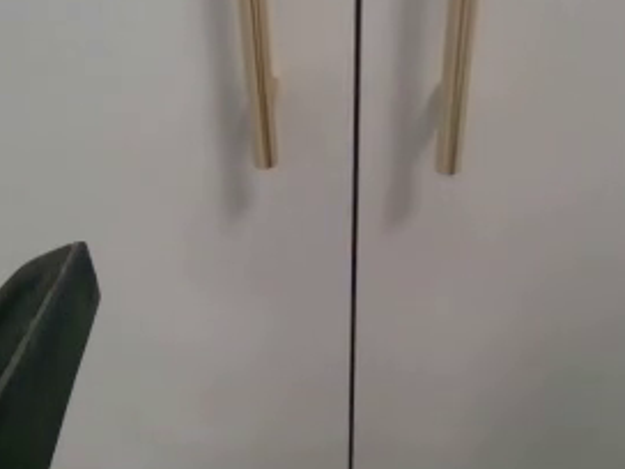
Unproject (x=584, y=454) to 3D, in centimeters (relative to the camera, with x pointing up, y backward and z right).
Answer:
(-15.3, -50.5, 19.0)

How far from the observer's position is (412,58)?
1.108 ft

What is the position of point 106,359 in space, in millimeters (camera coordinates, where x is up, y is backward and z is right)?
(-79, -467, -129)

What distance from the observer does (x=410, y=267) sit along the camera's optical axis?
16.17 inches

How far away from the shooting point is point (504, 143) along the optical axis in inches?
14.20

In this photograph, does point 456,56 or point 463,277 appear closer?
point 456,56

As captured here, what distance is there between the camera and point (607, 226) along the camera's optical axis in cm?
38.6

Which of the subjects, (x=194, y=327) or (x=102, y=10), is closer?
(x=102, y=10)

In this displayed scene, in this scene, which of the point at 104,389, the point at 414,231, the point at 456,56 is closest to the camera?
the point at 456,56

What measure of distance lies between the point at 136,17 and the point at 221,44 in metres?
0.038

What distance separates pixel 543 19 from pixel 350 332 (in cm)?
20.6

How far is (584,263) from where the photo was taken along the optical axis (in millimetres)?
402

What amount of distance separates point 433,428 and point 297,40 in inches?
11.17

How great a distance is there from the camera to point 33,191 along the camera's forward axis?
1.285 ft

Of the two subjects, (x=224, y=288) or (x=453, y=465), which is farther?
(x=453, y=465)

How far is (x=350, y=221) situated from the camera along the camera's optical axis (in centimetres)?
39.4

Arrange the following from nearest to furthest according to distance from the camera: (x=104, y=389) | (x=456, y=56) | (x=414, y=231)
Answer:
(x=456, y=56) < (x=414, y=231) < (x=104, y=389)

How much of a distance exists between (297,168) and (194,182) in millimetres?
54

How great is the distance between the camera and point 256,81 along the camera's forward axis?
321 mm

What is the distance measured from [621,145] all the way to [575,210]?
0.133ft

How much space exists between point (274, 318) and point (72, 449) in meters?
0.203

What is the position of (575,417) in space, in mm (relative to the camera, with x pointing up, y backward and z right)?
(-121, -481, 174)

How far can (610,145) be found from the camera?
1.172 feet
